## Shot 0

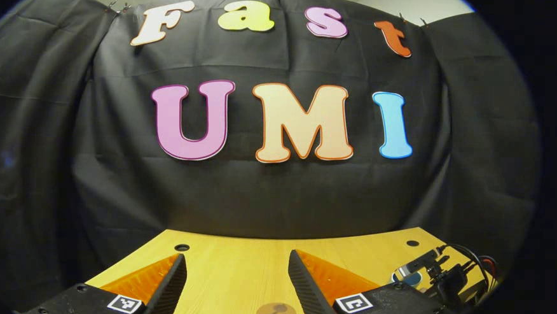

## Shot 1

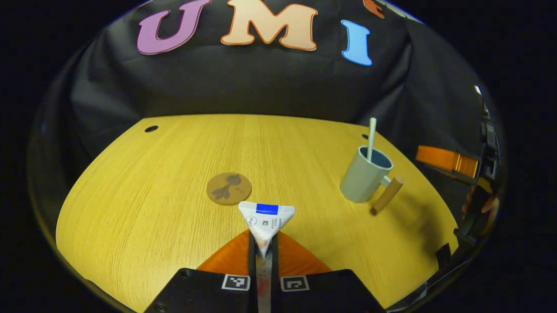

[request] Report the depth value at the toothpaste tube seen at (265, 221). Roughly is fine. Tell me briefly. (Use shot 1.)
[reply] Depth: 126 mm.
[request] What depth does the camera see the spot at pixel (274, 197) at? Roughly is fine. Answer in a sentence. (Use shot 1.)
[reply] It's about 273 mm away.
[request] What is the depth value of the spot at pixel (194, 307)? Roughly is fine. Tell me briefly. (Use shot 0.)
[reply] Somewhere near 283 mm.
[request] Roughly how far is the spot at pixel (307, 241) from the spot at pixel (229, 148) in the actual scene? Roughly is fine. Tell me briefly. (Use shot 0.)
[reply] Around 459 mm, point to point.
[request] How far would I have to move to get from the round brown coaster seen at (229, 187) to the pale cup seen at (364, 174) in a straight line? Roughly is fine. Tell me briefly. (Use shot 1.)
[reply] Close to 242 mm.
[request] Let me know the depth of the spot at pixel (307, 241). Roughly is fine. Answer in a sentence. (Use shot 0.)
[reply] It's about 667 mm away.
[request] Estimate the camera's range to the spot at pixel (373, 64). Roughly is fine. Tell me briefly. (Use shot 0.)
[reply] About 679 mm.
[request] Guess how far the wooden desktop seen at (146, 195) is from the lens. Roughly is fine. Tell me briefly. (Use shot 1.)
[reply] About 219 mm.
